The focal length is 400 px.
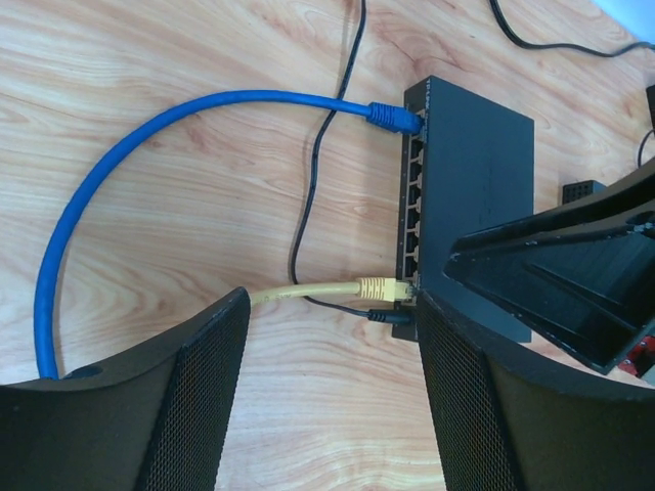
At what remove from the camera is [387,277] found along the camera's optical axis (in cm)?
24.2

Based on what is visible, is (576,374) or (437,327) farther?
(437,327)

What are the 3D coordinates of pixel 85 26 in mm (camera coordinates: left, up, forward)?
(108, 97, 172)

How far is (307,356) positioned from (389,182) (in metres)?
0.12

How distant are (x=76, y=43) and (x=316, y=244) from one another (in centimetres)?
14.2

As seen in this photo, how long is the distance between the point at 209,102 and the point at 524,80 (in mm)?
262

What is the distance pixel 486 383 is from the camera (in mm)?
82

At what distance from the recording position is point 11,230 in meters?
0.15

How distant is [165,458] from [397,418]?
18.7 centimetres

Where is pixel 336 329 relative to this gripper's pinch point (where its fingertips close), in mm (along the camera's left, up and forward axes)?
(-2, -25, 74)

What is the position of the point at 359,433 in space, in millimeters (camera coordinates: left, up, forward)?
(-14, -105, 226)

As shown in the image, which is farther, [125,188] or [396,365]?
[396,365]

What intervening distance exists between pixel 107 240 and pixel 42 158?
0.135 ft

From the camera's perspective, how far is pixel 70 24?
16.9 centimetres

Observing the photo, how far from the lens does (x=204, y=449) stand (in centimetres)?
10.0

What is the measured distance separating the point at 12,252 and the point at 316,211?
0.14m

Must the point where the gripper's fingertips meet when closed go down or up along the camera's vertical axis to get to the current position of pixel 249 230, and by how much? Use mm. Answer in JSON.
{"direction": "up", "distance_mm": 29}

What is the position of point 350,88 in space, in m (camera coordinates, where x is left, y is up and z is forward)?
(-0.010, 0.096, 0.238)

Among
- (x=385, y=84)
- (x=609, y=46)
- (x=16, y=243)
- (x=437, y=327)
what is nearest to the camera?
(x=437, y=327)

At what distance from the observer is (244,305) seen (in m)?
0.14

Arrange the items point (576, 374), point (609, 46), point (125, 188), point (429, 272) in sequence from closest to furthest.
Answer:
1. point (576, 374)
2. point (125, 188)
3. point (429, 272)
4. point (609, 46)

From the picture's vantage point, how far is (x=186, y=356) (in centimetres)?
8.8

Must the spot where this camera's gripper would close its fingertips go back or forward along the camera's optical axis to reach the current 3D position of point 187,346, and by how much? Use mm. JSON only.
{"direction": "back", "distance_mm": 58}

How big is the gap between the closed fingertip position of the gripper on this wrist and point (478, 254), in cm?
7.9

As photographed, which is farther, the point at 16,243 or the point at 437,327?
the point at 16,243

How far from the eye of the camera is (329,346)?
220 mm

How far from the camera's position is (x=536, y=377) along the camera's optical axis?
7.4 cm
